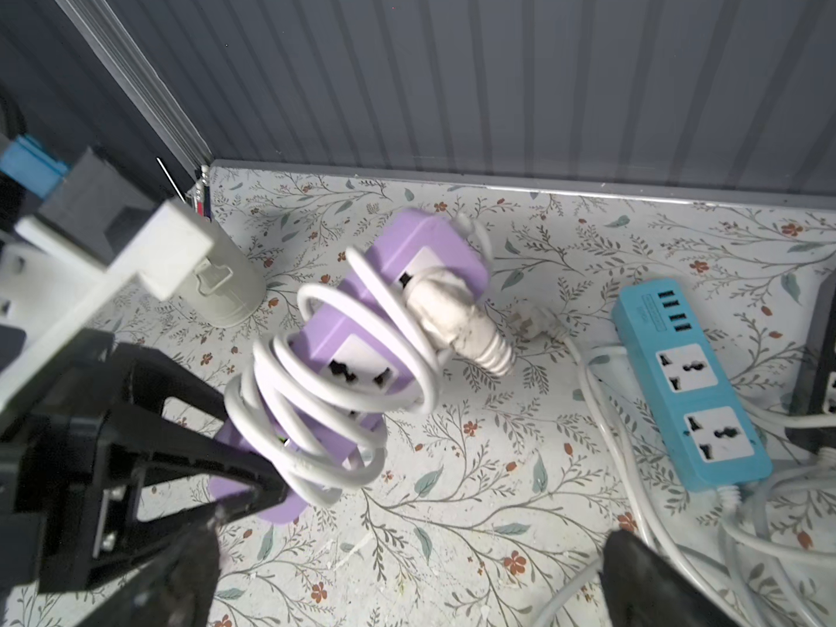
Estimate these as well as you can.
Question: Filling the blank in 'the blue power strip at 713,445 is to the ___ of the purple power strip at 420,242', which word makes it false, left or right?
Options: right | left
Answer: left

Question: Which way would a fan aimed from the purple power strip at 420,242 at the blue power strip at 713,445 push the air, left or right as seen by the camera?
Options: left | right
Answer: right

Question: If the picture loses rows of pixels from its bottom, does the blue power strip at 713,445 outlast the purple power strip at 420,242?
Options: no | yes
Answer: no

